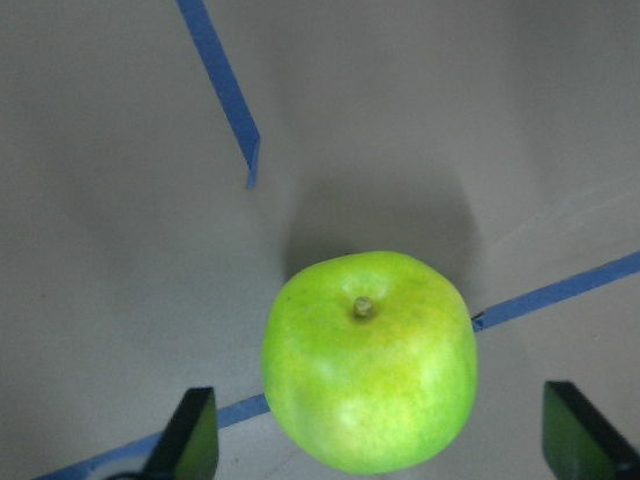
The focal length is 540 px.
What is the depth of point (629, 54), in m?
0.224
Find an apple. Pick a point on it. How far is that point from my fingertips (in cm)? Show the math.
Where the fingertips would meet: at (375, 396), depth ≈ 16.0 cm
Apple: at (371, 353), depth ≈ 17.9 cm
Forward = object depth − fingertip depth = 17.9 − 16.0 = 1.9 cm
Right of the fingertips ≈ 0.0 cm
Down from the fingertips ≈ -0.8 cm
Distance = √(forward² + right² + down²) = √(1.9² + 0.0² + (-0.8)²) = 2.1 cm
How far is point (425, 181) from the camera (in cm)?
23.4
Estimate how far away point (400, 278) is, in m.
0.199
